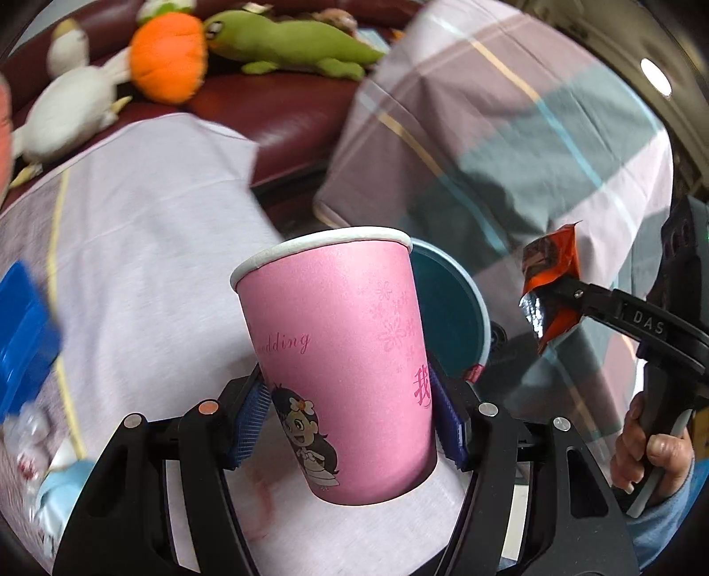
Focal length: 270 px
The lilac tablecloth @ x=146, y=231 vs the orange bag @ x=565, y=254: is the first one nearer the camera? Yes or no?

No.

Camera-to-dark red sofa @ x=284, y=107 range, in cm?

53.4 cm.

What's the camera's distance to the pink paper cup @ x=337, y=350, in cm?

7.1 cm.

